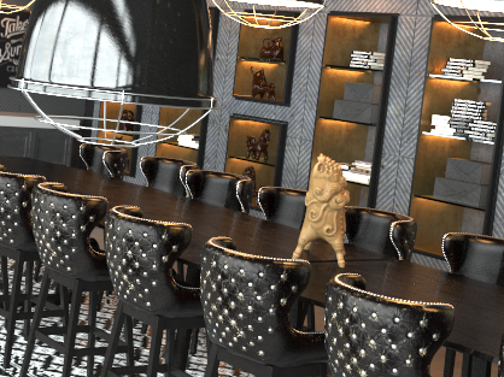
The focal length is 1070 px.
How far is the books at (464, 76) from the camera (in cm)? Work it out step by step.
Edge pixels: (445, 74), (484, 77)
Real span ~ 29.8 cm
Span in pixels = sqrt((484 - 445)**2 + (77 - 74)**2) = 39 px
Depth = focal length * real span / span in pixels = 1070 * 29.8 / 39 = 817.6 cm
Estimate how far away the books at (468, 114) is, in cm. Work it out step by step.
Edge pixels: (451, 115), (485, 113)
Real span ~ 25.6 cm
Span in pixels = sqrt((485 - 451)**2 + (115 - 113)**2) = 34 px
Depth = focal length * real span / span in pixels = 1070 * 25.6 / 34 = 805.6 cm
